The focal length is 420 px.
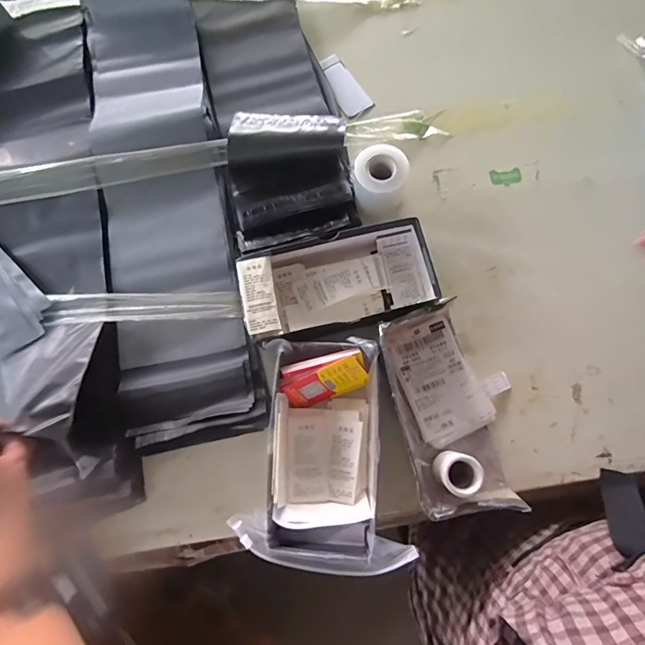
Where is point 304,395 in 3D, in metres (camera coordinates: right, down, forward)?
(-0.021, 0.085, 0.482)

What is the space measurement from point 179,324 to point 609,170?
1.978ft

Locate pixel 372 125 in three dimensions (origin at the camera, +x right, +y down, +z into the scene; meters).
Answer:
(0.071, -0.278, 0.585)

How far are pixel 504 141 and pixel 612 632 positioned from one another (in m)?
0.544

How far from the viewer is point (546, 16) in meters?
0.634

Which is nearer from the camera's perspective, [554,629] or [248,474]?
[554,629]

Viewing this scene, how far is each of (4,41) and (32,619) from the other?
0.764 meters

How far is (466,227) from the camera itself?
55.3 centimetres

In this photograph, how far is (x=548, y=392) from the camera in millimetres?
500

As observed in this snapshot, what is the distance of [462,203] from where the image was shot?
561 millimetres

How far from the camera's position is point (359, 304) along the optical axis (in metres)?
0.528

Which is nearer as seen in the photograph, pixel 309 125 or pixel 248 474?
pixel 248 474

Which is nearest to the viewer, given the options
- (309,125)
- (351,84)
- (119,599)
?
(309,125)

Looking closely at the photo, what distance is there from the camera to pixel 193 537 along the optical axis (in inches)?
18.92

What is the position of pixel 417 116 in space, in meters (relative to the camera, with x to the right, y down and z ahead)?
(0.133, -0.290, 0.586)

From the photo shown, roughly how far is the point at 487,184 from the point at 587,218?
129mm

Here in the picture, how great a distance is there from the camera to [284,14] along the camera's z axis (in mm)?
618

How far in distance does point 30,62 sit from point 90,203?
0.280m

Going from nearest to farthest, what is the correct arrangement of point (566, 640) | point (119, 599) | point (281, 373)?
1. point (566, 640)
2. point (281, 373)
3. point (119, 599)

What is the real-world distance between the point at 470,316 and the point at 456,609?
1.096 feet

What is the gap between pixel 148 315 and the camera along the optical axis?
20.18 inches

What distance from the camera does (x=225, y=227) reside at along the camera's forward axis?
0.545 metres
